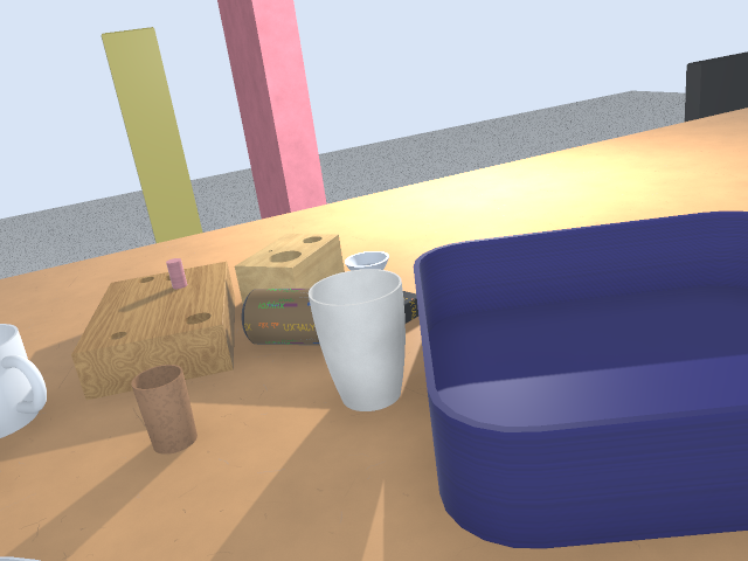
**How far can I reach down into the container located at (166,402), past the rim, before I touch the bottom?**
53 millimeters

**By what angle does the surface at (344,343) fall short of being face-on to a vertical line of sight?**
85°

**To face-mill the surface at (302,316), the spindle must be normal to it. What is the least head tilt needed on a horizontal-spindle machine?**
26°

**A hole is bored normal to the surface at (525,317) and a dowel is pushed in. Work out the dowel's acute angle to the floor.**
90°

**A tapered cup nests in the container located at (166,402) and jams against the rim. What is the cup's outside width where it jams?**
33 millimeters

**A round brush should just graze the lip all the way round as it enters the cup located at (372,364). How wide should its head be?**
66 millimeters

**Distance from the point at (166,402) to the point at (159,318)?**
160 millimeters

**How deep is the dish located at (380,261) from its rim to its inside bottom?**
12 millimeters

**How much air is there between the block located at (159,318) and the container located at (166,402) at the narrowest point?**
79 millimeters

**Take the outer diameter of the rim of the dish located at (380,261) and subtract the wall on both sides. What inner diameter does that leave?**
47 millimeters

